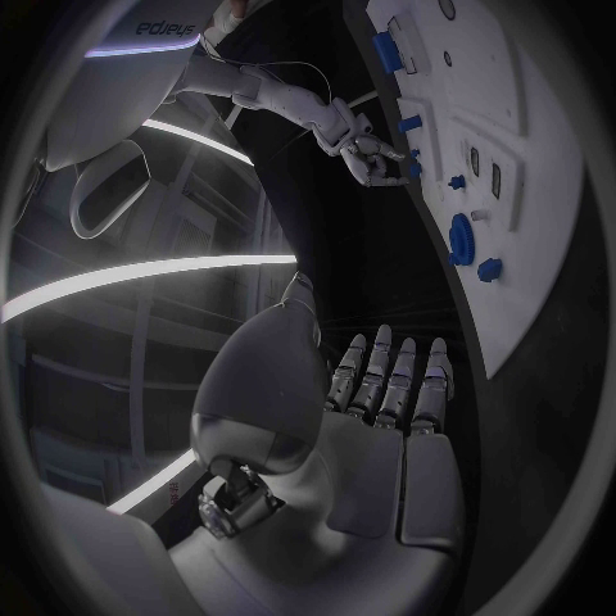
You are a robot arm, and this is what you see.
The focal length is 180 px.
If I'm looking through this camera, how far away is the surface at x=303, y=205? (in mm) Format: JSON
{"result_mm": 1396}
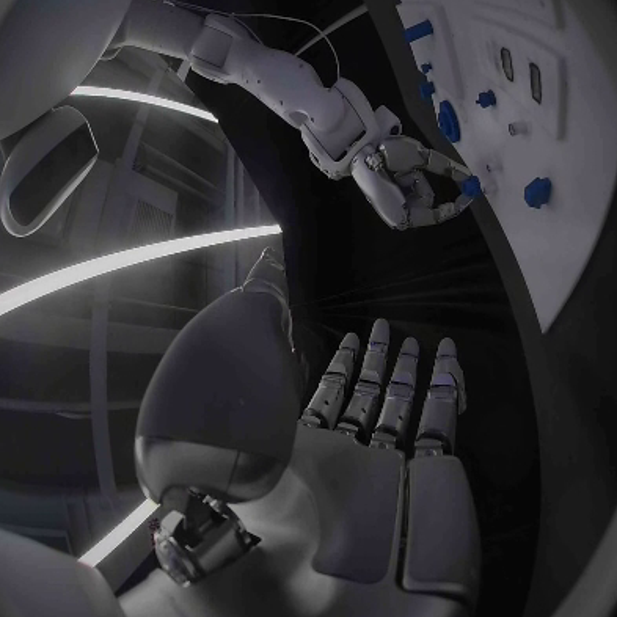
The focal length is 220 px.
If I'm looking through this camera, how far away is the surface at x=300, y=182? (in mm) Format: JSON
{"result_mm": 1419}
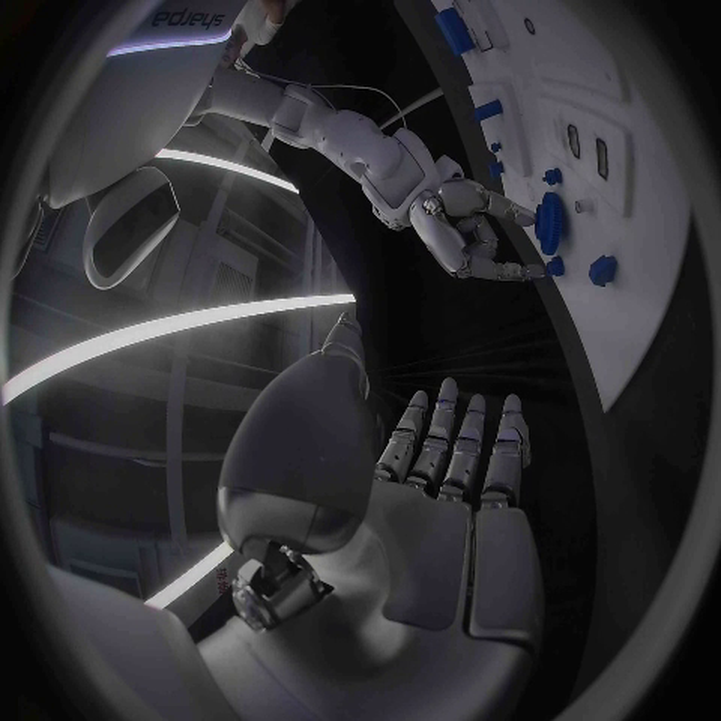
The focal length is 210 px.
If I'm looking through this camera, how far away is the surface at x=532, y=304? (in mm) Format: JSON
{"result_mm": 804}
